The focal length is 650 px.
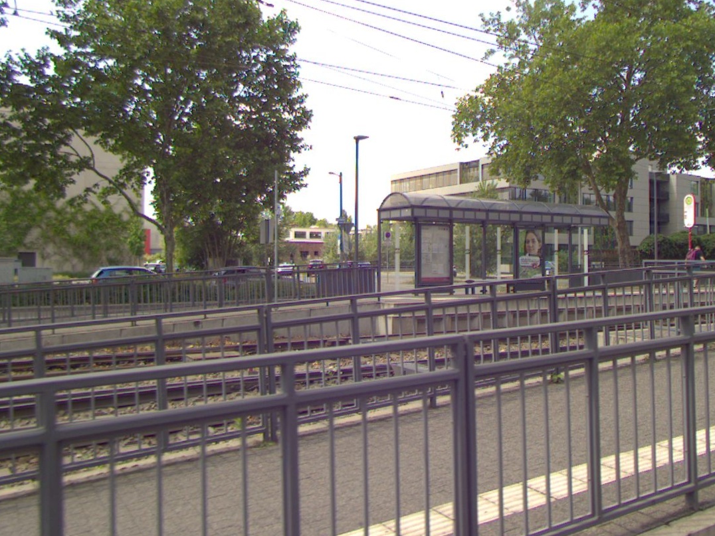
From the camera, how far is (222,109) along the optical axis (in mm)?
23414

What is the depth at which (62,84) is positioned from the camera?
2667 centimetres

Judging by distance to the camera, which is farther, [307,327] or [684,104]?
[684,104]

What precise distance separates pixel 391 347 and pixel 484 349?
159cm

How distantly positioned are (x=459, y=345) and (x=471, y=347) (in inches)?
9.1

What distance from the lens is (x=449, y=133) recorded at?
40523 millimetres

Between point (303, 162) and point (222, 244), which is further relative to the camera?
point (222, 244)

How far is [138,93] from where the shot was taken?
25.6 m

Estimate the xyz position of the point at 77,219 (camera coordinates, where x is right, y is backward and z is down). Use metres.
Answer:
(-25.95, -61.64, -4.36)

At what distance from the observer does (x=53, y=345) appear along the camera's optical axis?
35.0 feet

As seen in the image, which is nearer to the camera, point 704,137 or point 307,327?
point 307,327

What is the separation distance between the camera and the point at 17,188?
59.1 meters

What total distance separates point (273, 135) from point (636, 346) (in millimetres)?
20136

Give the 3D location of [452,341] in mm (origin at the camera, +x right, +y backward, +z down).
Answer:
(1752, -12101, 1311)

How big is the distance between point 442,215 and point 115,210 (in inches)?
1955

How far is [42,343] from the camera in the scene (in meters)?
10.6

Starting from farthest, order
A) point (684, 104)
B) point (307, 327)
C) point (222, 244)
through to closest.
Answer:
point (222, 244)
point (684, 104)
point (307, 327)

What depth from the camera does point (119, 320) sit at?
12711mm

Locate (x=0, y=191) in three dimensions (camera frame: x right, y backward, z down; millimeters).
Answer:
(-31330, -58478, -6485)

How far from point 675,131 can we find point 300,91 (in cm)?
2222

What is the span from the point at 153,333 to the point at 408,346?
14.4 ft

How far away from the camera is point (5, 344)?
10390 millimetres

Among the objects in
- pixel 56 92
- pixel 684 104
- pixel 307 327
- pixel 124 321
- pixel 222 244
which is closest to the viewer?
pixel 124 321
